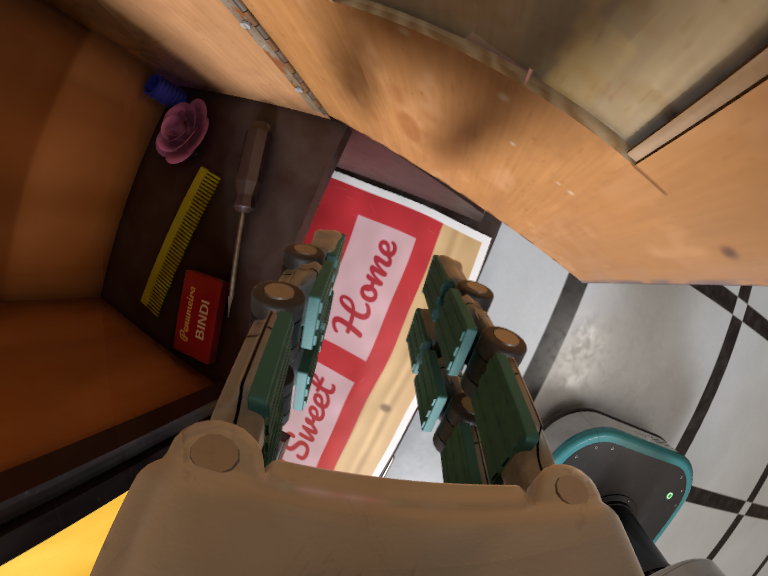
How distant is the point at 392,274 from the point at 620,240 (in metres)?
0.39

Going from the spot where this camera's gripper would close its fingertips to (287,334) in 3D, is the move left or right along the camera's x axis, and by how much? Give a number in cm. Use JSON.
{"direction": "left", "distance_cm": 2.0}

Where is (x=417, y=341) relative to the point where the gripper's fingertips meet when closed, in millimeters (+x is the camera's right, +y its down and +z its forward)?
(17, 14, 9)

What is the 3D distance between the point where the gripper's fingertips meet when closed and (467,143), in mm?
102

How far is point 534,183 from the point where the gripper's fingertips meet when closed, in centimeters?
10.2

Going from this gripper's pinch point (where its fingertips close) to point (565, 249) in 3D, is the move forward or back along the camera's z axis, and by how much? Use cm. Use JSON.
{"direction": "forward", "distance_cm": 7.6}

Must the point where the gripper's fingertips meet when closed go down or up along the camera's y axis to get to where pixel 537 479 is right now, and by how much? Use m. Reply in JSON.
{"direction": "down", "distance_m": 0.026}

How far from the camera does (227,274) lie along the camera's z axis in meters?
0.33

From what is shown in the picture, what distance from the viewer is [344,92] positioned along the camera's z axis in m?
0.21

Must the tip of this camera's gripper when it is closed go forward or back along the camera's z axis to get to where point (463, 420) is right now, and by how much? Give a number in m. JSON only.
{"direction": "back", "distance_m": 0.041}

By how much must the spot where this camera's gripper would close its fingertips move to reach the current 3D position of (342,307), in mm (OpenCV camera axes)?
(-59, 19, 383)

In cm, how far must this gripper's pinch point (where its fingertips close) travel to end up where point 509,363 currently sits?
6.9

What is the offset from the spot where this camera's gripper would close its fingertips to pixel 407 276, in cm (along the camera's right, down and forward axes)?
(3.6, -2.6, 36.6)

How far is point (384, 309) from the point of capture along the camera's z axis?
0.52 metres

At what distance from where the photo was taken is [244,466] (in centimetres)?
4.5

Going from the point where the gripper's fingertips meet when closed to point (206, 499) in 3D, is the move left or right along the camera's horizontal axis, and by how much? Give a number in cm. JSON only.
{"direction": "left", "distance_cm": 2.0}

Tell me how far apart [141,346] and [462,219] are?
44.6cm

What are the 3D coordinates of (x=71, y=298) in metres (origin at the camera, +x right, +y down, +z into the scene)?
(-0.378, 0.013, 0.317)

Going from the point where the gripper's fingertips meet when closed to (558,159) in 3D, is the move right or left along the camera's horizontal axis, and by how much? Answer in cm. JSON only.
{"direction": "right", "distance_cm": 7.3}

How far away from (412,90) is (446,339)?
0.12 metres
